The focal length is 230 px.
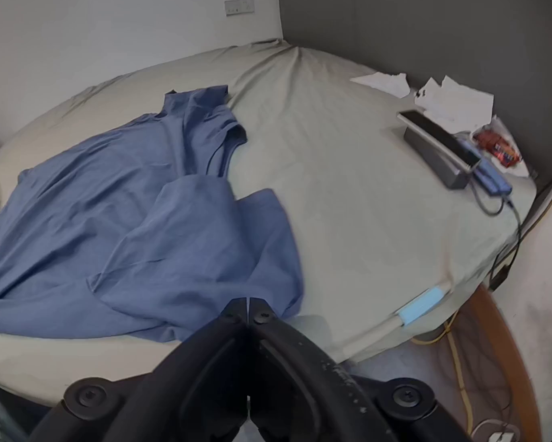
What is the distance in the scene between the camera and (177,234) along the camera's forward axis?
0.220m

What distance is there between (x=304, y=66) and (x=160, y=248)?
2.411ft

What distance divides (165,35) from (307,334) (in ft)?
4.885

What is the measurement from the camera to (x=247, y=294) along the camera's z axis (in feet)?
0.612

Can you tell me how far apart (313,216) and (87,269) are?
277 millimetres

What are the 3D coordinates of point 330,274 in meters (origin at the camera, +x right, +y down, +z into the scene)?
(0.052, 0.051, 0.210)

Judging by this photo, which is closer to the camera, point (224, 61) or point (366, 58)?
point (366, 58)

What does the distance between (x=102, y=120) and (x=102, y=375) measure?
0.686 m

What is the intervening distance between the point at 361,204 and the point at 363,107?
29.0 centimetres

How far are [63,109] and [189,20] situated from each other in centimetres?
86.1

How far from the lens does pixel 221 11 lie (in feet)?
2.967

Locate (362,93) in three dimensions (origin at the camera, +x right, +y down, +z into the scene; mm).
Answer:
(222, -308, 484)

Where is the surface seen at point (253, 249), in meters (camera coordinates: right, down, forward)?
(-0.022, 0.029, 0.226)

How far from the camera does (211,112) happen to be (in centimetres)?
41.9

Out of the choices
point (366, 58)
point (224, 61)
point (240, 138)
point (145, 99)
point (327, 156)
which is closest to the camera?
point (327, 156)

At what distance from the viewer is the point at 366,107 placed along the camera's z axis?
42.8 centimetres

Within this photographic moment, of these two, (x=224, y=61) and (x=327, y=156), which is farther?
(x=224, y=61)

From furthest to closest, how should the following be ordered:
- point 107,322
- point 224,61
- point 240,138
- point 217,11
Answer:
point 217,11 > point 224,61 > point 240,138 > point 107,322

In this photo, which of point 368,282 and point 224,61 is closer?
point 368,282

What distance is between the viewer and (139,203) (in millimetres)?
267

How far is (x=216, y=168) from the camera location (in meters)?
0.303

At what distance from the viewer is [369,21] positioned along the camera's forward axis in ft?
1.702

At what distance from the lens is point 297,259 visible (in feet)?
0.717
